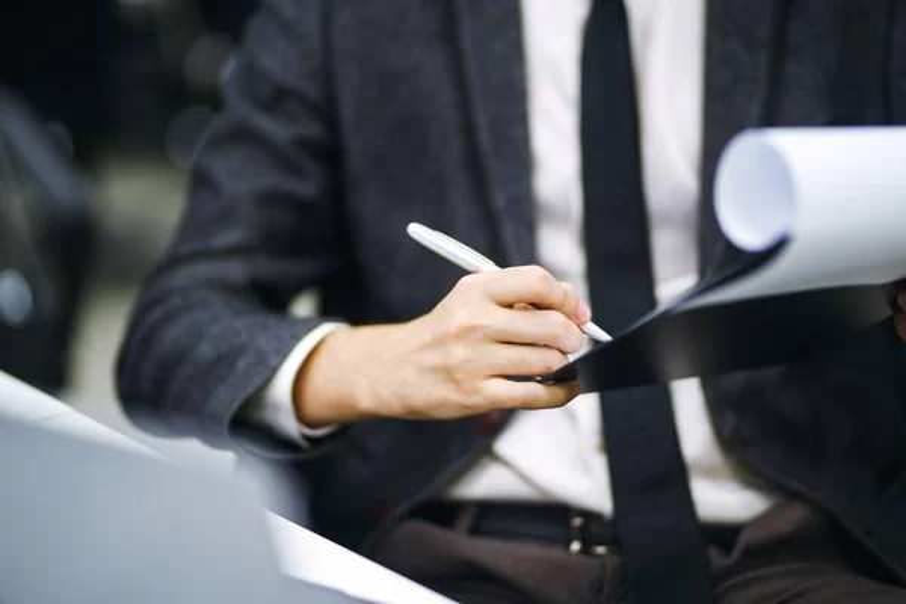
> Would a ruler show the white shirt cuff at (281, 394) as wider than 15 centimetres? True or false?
False.
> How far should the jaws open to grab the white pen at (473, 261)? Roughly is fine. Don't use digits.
One centimetre.
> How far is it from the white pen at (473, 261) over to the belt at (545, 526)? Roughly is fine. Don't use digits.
Twenty-three centimetres.
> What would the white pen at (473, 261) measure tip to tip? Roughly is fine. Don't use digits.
Thirteen centimetres.
